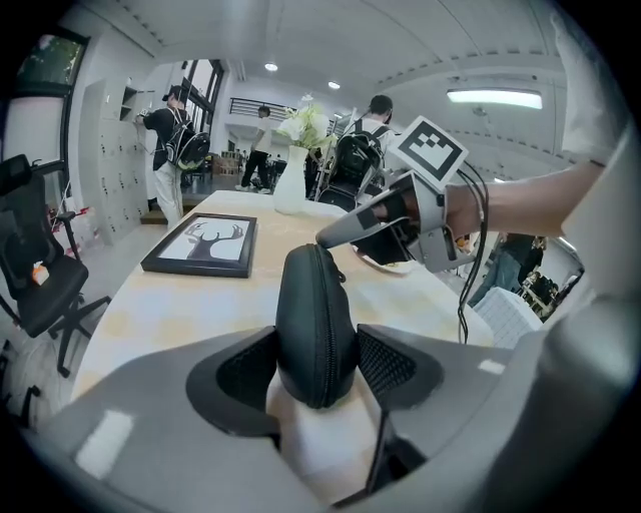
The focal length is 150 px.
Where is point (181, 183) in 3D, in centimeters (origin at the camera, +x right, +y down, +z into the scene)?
(-276.6, -144.6, 232.7)

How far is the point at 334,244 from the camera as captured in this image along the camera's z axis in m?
0.169

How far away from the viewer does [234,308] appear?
0.481 feet

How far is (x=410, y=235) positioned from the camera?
0.172 meters

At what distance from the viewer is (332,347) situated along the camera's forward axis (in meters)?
0.088

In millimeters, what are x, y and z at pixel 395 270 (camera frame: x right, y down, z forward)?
(163, 33, 289)

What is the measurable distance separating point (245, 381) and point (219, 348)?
1.03 inches

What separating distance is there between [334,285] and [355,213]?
8.1cm

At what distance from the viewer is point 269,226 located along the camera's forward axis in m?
0.348

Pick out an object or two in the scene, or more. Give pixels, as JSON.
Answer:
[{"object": "black zippered glasses case", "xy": [314, 330]}]

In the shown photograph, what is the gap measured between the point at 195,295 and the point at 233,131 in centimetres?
644.8

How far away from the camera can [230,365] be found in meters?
0.060

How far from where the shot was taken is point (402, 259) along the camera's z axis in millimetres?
192

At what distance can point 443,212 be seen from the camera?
114 millimetres

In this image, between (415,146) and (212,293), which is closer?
(415,146)

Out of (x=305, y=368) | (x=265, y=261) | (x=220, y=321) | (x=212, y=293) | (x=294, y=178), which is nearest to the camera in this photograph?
(x=305, y=368)

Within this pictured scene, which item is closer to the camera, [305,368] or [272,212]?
[305,368]

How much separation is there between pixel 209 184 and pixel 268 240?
3972mm
